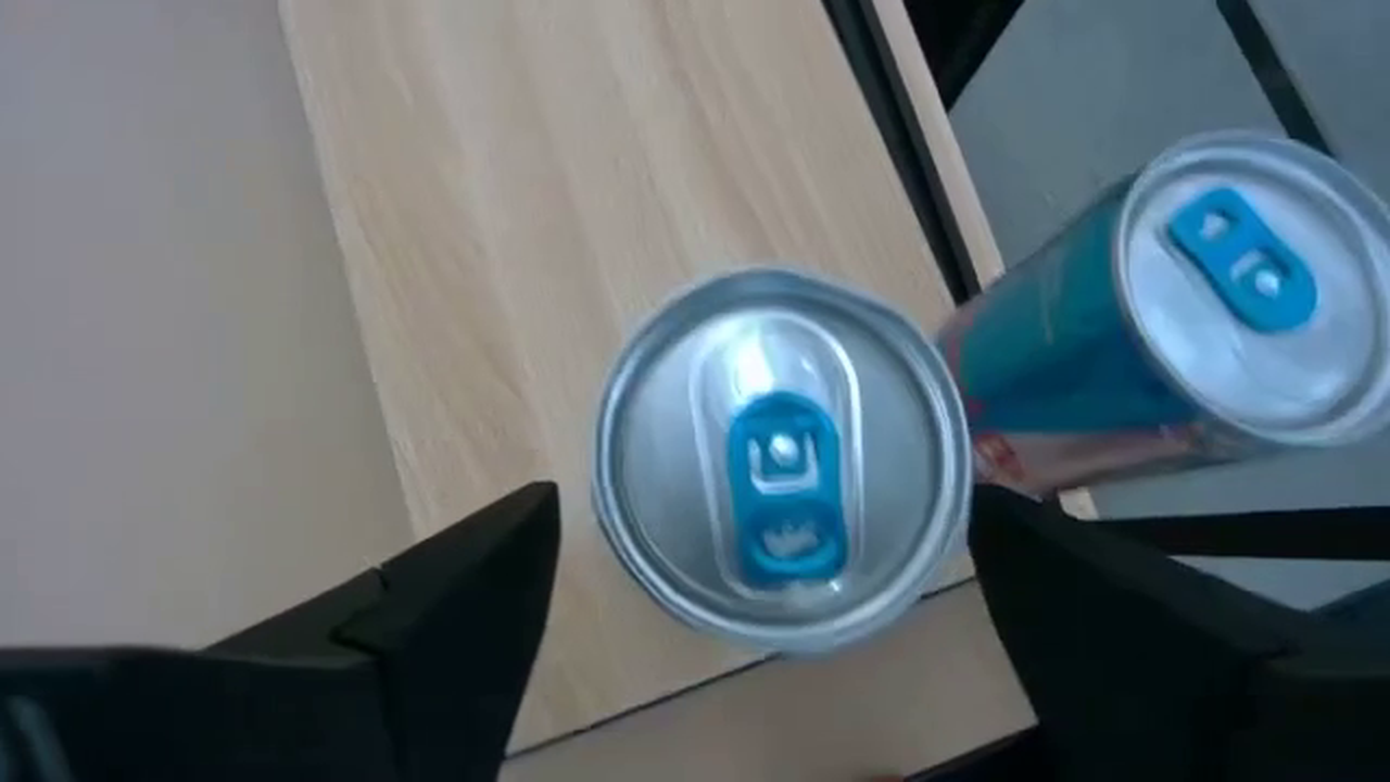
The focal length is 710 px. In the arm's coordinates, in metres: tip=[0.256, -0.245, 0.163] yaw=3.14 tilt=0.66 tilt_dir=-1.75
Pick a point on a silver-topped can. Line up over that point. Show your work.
Silver-topped can: pixel (785, 448)
Where the gripper would land: (774, 513)
Gap right in the image ≈ 0.000 m
Gap up in the image ≈ 0.009 m
Image right, in the arm's axes = (cos(yaw), sin(yaw)) = (cos(3.14), sin(3.14)) = (-1.000, 0.002)
Image up, in the arm's axes = (-sin(yaw), cos(yaw)) = (-0.002, -1.000)
Move = gap right * image right + gap up * image up = 0.000 * (-1.000, 0.002) + 0.009 * (-0.002, -1.000) = (0.000, -0.009) m
Target = tip + move = (0.256, -0.245) + (0.000, -0.009) = (0.256, -0.254) m
Distance to move = sqrt(0.000^2 + (-0.009)^2) = 0.009 m
Lined up before moving (within 0.02 m)? 0.009 < 0.02, so yes
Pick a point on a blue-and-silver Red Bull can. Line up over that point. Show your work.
Blue-and-silver Red Bull can: pixel (1176, 346)
Where the gripper would land: (774, 513)
Gap right in the image ≈ 0.062 m
Gap up in the image ≈ 0.025 m
Image right, in the arm's axes = (cos(yaw), sin(yaw)) = (cos(3.14), sin(3.14)) = (-1.000, 0.002)
Image up, in the arm's axes = (-sin(yaw), cos(yaw)) = (-0.002, -1.000)
Move = gap right * image right + gap up * image up = 0.062 * (-1.000, 0.002) + 0.025 * (-0.002, -1.000) = (-0.062, -0.025) m
Target = tip + move = (0.256, -0.245) + (-0.062, -0.025) = (0.194, -0.270) m
Distance to move = sqrt((-0.062)^2 + (-0.025)^2) = 0.067 m
Lined up before moving (within 0.02 m)? 0.067 >= 0.02, so no
